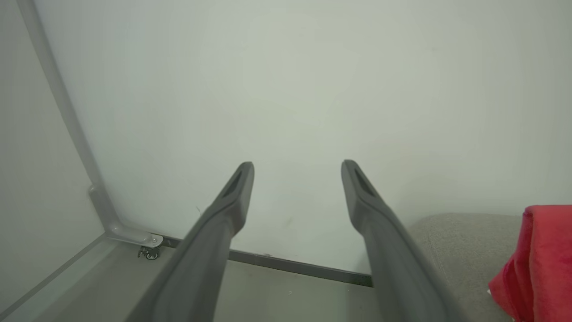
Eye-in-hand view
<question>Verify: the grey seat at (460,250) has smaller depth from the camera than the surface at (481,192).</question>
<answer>yes</answer>
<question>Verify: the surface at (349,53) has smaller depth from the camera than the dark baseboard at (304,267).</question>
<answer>yes</answer>
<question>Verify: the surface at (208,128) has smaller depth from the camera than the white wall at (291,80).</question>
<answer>no</answer>
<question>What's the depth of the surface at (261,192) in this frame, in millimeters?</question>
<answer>It's about 568 millimeters away.</answer>
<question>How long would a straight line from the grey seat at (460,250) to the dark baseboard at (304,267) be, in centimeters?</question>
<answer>Roughly 43.9 centimeters.</answer>
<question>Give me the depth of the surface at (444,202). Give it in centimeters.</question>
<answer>The camera is 45.3 centimeters from the surface at (444,202).</answer>
